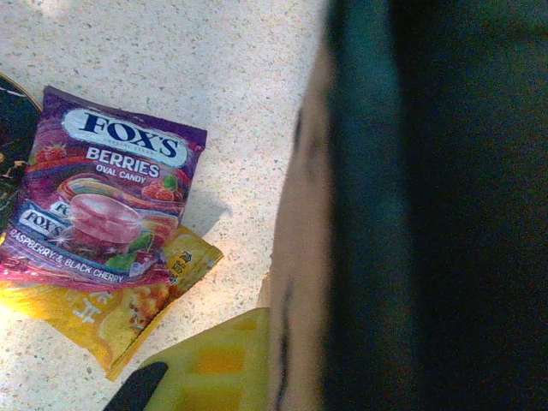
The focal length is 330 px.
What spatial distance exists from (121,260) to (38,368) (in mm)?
119

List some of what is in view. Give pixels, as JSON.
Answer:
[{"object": "paper box", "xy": [299, 257]}]

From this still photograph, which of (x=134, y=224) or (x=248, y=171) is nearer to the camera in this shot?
(x=134, y=224)

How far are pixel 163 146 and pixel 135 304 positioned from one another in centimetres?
13.3

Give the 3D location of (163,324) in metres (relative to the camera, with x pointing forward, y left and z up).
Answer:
(0.302, 0.101, -0.108)

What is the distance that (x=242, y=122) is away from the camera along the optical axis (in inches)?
13.70

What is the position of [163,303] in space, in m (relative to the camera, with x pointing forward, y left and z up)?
(0.281, 0.093, -0.083)

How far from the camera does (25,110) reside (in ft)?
0.847

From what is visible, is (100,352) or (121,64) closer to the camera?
(100,352)

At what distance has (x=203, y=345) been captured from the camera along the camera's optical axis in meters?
0.070

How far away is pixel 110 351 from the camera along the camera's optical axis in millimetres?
257

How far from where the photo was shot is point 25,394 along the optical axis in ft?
0.850

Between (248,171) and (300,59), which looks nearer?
(248,171)

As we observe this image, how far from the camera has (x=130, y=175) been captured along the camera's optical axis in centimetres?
25.8

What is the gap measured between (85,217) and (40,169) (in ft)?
0.152

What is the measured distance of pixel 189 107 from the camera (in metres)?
0.328

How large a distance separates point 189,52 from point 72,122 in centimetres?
14.0

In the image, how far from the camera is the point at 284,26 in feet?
1.239
